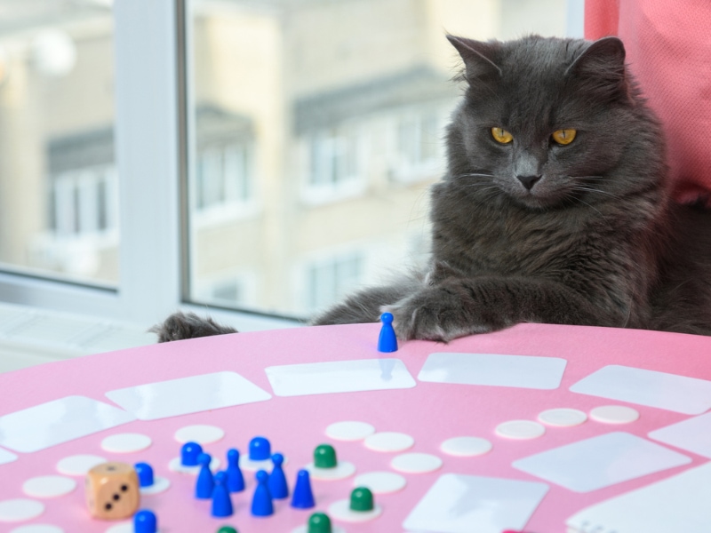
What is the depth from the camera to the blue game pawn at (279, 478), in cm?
89.8
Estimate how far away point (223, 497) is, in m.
0.88
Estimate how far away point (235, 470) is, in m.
0.91
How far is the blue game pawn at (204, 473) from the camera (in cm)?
89.9
